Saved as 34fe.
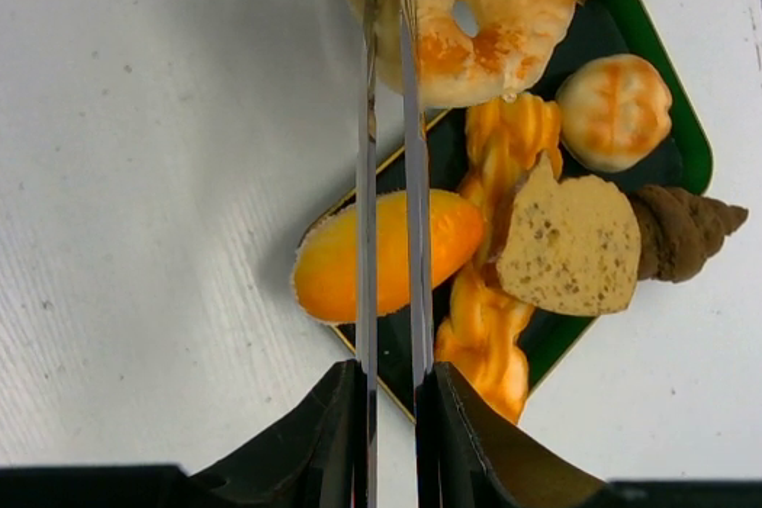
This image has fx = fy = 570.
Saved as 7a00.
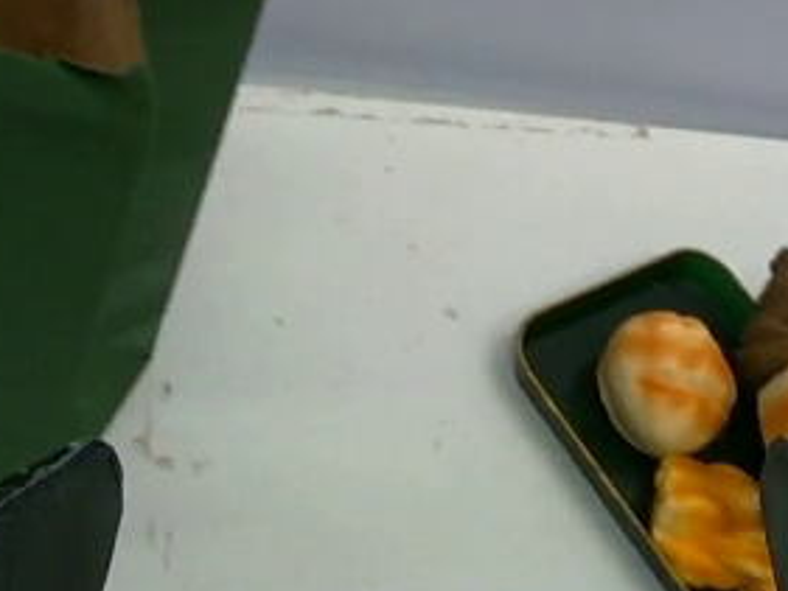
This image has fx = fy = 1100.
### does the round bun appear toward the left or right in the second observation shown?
right

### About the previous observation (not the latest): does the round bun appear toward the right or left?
right

